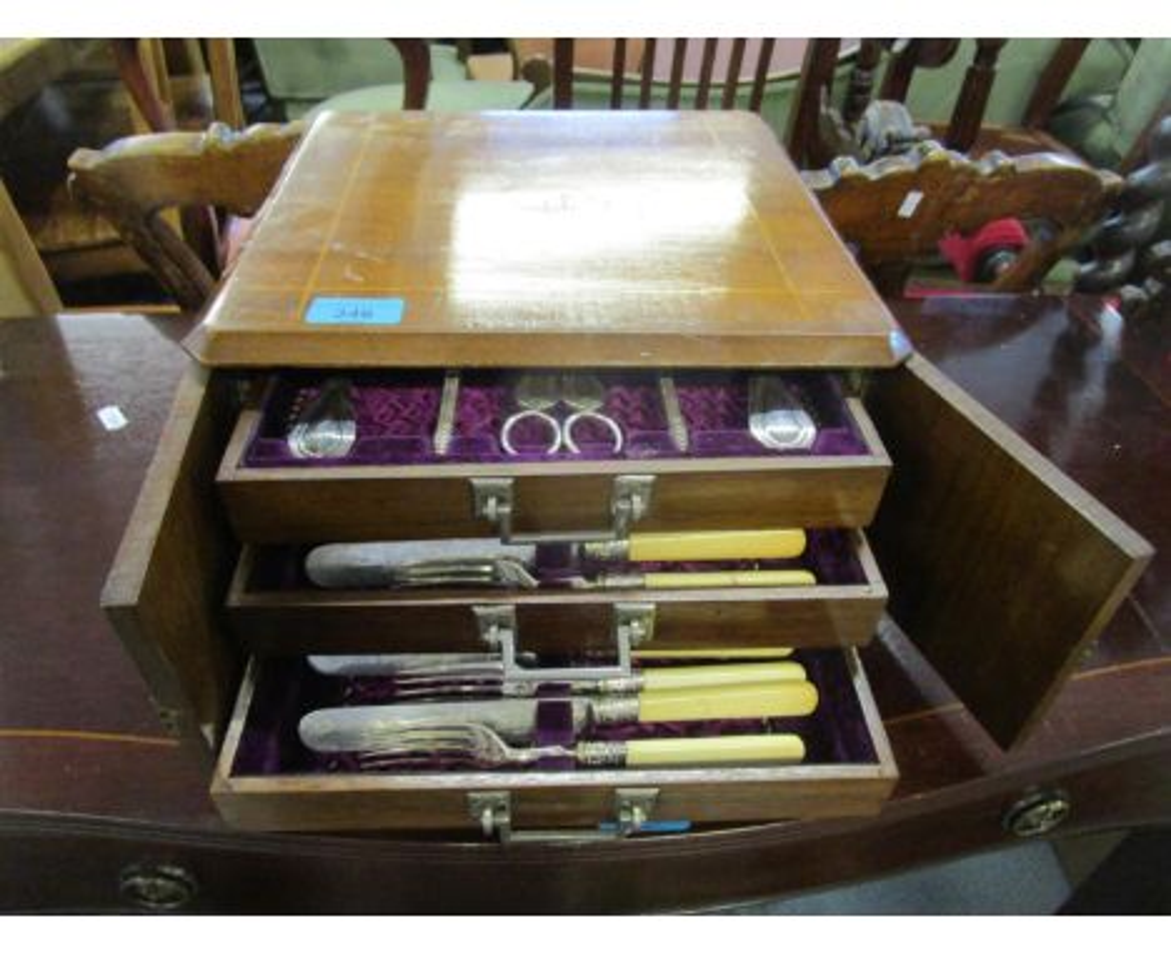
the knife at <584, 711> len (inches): 9.1
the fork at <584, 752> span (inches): 7.6
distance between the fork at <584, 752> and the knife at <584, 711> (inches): 1.0
